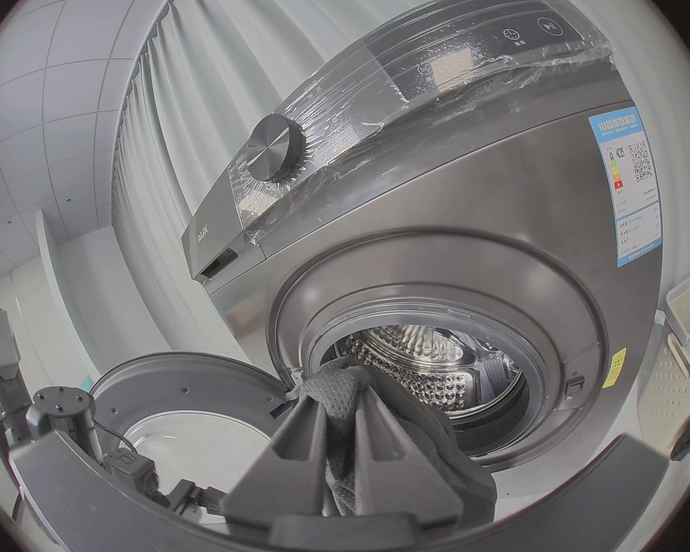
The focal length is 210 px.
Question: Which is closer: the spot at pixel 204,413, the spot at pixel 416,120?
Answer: spot at pixel 416,120

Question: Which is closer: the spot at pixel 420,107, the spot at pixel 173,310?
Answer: spot at pixel 420,107

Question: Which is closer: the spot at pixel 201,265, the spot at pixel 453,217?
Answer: spot at pixel 453,217

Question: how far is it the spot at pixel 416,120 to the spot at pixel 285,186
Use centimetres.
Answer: 11.5

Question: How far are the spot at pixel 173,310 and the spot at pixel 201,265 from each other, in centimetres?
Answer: 205.6

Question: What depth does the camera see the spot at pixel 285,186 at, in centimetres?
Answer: 16.5

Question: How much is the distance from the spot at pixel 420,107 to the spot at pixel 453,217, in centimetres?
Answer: 7.6

